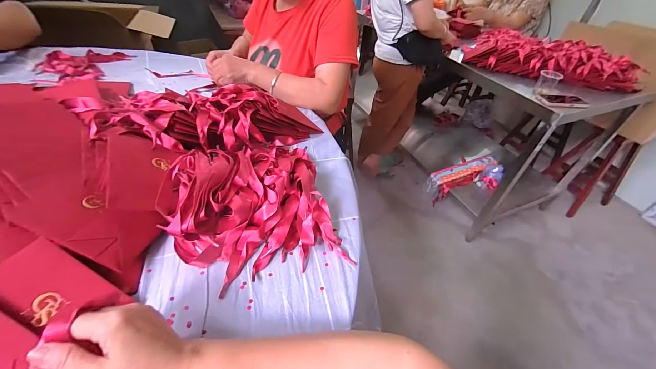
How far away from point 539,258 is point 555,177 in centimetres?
62.4

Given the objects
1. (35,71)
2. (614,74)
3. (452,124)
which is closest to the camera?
(35,71)

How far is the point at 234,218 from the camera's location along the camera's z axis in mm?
389

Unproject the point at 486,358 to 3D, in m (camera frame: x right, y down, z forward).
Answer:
(0.632, 0.694, 1.097)

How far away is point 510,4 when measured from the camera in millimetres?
1857

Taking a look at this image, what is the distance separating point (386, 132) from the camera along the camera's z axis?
1627 mm

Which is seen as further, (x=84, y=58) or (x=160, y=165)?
(x=84, y=58)

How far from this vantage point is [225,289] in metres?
0.364

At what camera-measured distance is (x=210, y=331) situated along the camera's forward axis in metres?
0.329

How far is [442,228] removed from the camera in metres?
1.441

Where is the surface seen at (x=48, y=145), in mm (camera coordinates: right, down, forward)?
(-407, -57, 400)

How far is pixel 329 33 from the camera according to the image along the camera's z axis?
2.341 feet

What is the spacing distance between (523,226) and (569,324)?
60.5 cm

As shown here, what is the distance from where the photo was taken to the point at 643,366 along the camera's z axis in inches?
43.42

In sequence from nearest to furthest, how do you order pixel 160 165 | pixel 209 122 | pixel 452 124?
pixel 160 165, pixel 209 122, pixel 452 124

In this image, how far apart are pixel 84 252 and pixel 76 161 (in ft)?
0.552

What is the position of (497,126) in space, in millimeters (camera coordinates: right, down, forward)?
(1490, -506, 2414)

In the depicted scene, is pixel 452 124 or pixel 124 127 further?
pixel 452 124

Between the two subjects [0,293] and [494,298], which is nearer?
[0,293]

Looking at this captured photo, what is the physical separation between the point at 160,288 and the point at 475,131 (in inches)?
88.57

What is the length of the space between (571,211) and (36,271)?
2.328m

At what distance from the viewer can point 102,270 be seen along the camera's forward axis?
0.341m

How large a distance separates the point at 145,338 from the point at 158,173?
274 mm
